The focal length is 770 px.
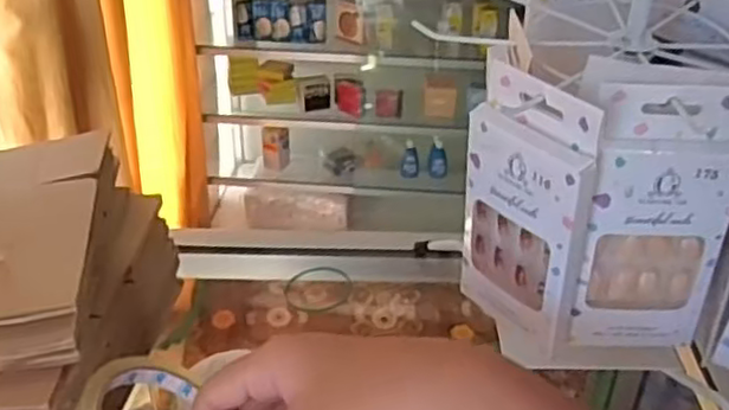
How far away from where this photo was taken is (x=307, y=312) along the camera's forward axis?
2.050 m

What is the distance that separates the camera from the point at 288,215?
212.2 cm

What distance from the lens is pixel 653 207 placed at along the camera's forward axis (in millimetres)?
363

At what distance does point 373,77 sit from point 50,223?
156.2 centimetres

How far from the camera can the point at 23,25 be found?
3.603 ft

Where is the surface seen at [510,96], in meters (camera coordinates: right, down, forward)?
(0.070, -0.052, 0.370)

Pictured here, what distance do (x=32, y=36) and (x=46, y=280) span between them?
0.825 metres

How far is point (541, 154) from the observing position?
0.352m

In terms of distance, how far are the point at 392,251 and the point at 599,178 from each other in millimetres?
270

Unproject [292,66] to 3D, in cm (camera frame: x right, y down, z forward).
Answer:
(-18.2, -35.1, 197.3)

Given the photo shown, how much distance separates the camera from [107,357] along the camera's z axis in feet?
1.471

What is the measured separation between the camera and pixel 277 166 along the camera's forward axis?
208.1 centimetres

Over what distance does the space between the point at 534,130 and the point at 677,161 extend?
0.213ft

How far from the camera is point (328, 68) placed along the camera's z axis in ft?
6.416

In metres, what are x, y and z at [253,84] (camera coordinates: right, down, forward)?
(-0.298, -0.323, 2.083)

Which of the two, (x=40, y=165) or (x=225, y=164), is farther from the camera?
(x=225, y=164)

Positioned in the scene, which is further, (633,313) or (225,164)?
(225,164)

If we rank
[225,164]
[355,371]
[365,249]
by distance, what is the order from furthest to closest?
[225,164] → [365,249] → [355,371]

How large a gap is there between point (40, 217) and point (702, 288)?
0.363m

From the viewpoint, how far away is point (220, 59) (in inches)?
83.66

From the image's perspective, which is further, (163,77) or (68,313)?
(163,77)

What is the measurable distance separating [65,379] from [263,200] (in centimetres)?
171.5

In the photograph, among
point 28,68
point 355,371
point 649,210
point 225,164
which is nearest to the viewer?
point 355,371
